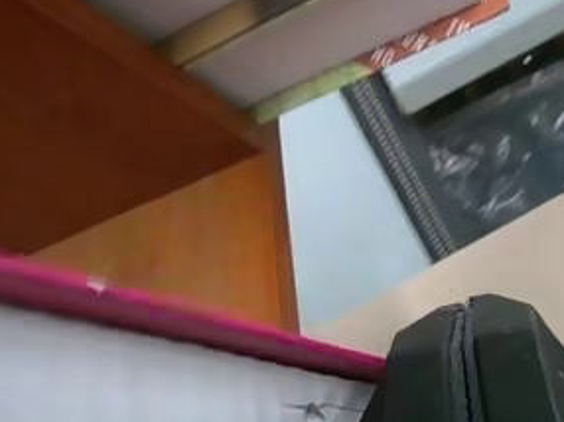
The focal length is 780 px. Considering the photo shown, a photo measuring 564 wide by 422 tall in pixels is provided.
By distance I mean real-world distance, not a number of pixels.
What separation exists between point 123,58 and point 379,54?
0.238ft

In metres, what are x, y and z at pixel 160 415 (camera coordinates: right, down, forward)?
(-0.011, 0.020, 0.075)

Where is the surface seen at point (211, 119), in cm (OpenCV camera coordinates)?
(-2.0, -2.7, 24.3)

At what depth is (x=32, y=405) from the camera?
0.070 metres

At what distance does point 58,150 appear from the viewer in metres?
0.258

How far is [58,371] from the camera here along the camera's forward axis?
2.80 inches

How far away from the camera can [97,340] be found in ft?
0.241

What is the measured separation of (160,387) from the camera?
0.249ft

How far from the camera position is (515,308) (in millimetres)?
84

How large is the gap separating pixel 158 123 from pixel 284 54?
0.044m

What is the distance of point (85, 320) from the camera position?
0.073 m

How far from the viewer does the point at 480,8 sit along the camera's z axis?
21.4 cm

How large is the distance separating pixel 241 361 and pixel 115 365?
1.4cm

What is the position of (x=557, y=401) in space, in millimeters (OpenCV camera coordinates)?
(24, 17, 65)

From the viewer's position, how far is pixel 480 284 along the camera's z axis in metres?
0.539
